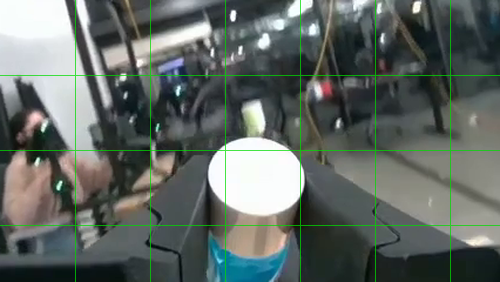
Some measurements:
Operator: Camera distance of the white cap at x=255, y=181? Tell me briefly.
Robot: Roughly 9.9 cm from the viewpoint.
